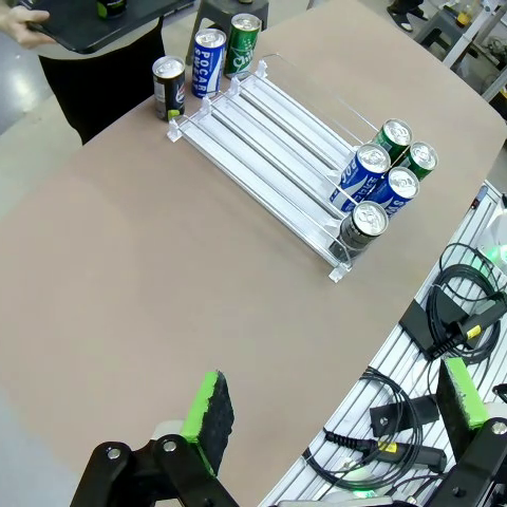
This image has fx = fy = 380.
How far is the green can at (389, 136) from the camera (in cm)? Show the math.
Physical size ≈ 4.9 cm
Edges: (380, 130), (406, 149)
Apparent size = √((406 − 380)² + (149 − 130)²) = 32 px
Distance = focal length × physical size ÷ apparent size = 380 × 4.9 ÷ 32 = 58.2 cm
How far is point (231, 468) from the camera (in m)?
0.477
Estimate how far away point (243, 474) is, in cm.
47.8
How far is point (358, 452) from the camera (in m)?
0.658
